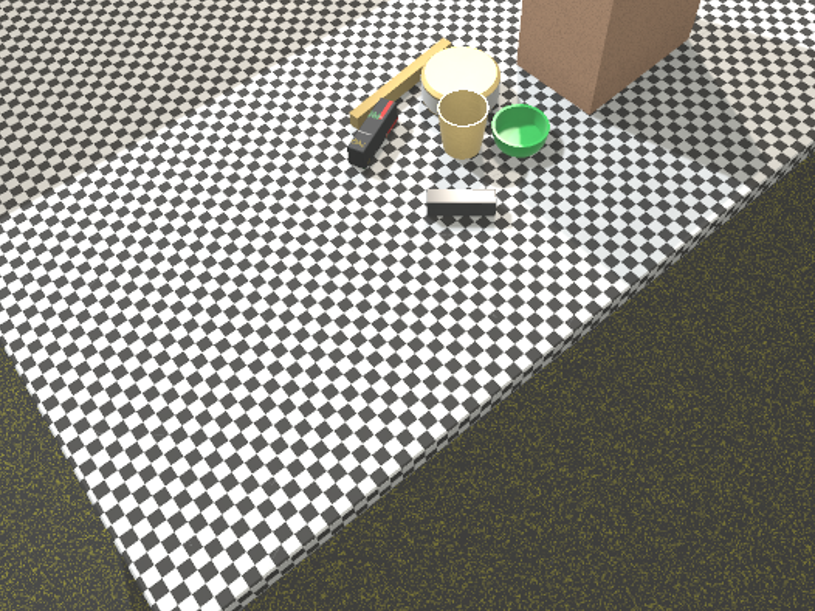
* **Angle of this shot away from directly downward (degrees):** 30
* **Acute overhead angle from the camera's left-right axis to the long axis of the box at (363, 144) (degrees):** 64
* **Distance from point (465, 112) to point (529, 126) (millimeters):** 72
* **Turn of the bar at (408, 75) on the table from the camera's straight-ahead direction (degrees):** 46
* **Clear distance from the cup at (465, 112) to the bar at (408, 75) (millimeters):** 74
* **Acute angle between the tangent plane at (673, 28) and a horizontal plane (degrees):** 90
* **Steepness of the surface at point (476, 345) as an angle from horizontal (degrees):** 0
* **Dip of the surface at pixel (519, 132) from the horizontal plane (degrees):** 0
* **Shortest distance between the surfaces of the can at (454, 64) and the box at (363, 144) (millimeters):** 34
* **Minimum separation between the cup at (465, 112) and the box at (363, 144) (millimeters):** 54
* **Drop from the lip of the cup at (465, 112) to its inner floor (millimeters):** 54
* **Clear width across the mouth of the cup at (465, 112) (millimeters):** 49
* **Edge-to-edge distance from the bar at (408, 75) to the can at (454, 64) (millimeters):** 6
